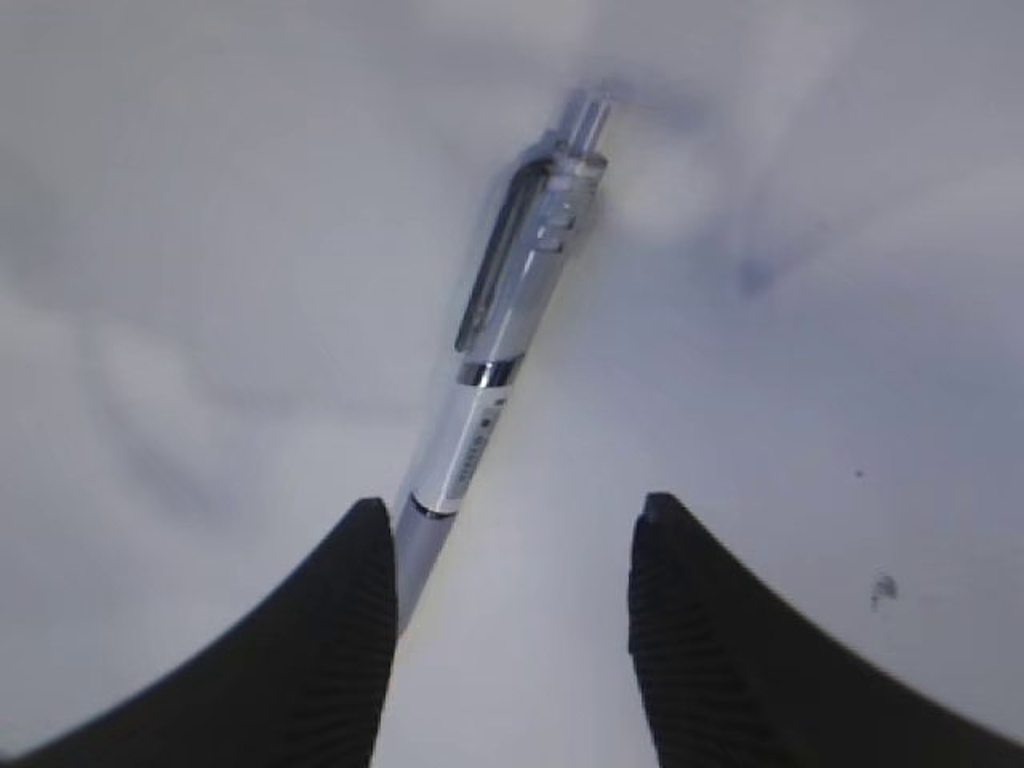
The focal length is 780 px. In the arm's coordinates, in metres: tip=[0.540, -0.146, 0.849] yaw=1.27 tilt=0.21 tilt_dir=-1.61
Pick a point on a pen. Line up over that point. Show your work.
Pen: pixel (504, 336)
Going straight down, the gripper lands at: (553, 359)
Offset right in the picture ≈ -0.010 m
Offset up in the picture ≈ 0.007 m
Picture right, in the arm's axes = (cos(yaw), sin(yaw)) = (cos(1.27), sin(1.27)) = (0.296, 0.955)
Picture up, in the arm's axes = (-sin(yaw), cos(yaw)) = (-0.955, 0.296)
Move = offset right · picture right + offset up · picture up = -0.010 · (0.296, 0.955) + 0.007 · (-0.955, 0.296) = (-0.010, -0.007) m
New position = tip + move = (0.540, -0.146) + (-0.010, -0.007) = (0.530, -0.153) m
Length of the move = √((-0.010)² + (-0.007)²) = 0.012 m
Already lined up (within 0.02 m)? 0.012 < 0.02, so yes
